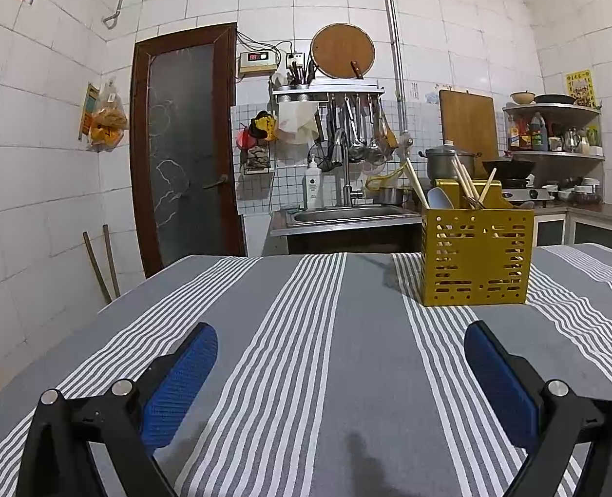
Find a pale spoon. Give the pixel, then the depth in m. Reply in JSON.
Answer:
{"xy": [438, 199], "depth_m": 0.395}

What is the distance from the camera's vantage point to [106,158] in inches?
55.97

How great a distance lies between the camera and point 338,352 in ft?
0.931

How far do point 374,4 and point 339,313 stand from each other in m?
1.871

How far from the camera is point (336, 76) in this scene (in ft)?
4.685

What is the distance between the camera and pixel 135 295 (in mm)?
434

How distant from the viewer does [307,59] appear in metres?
1.396

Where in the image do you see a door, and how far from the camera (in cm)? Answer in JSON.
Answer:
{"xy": [182, 144], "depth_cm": 147.6}

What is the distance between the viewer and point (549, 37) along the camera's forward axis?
4.153 ft

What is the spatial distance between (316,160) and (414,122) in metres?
0.619

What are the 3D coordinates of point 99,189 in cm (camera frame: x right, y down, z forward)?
(-122.6, -33.2, 143.6)

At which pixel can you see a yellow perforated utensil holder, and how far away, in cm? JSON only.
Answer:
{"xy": [477, 257], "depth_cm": 33.0}

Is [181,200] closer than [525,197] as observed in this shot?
No

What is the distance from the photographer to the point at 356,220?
3.420ft

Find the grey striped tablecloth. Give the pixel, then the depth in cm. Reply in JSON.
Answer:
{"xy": [329, 369], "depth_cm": 25.7}

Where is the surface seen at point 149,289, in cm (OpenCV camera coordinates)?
(-26.7, 6.9, 46.0)

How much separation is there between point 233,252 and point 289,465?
1.511 metres

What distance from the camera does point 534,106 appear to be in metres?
1.329

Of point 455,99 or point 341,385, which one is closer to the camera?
point 341,385

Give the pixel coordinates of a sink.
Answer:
[349, 213]

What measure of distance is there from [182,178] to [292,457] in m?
1.595

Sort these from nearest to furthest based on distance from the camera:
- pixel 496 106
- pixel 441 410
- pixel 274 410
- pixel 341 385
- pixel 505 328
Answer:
1. pixel 441 410
2. pixel 274 410
3. pixel 341 385
4. pixel 505 328
5. pixel 496 106
